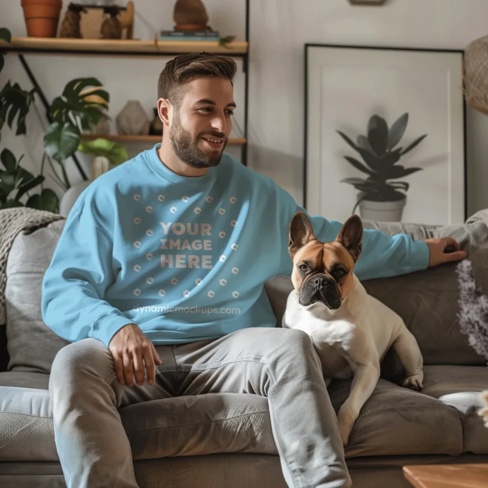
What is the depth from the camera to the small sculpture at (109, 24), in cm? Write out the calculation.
Edges: (111, 6), (111, 39)
Real size parallel to the image plane ≈ 17.9 cm
Size in the image = 39 - 6 = 33 px
Focal length ≈ 670 px
Distance from the camera = focal length × real size / size in the image = 670 × 17.9 / 33 = 363.4 cm
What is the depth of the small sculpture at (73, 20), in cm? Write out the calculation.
Edges: (74, 3), (69, 38)
Real size parallel to the image plane ≈ 19.0 cm
Size in the image = √((74 - 69)² + (38 - 3)²) = 35 px
Distance from the camera = focal length × real size / size in the image = 670 × 19.0 / 35 = 363.7 cm
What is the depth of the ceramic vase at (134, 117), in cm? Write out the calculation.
Edges: (132, 100), (132, 135)
Real size parallel to the image plane ≈ 19.1 cm
Size in the image = 135 - 100 = 35 px
Distance from the camera = focal length × real size / size in the image = 670 × 19.1 / 35 = 365.6 cm
